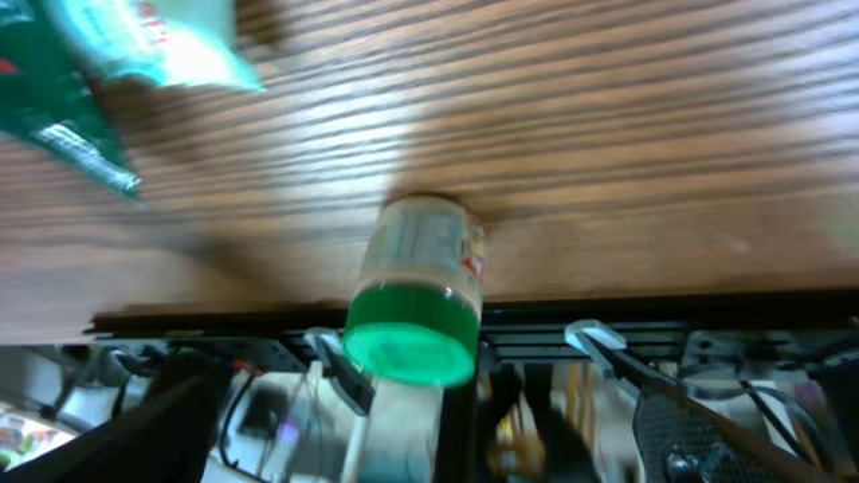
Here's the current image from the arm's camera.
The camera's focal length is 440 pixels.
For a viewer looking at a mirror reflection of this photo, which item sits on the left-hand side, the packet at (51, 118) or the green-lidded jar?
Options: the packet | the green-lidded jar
the green-lidded jar
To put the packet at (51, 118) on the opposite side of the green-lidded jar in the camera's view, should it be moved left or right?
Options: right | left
right
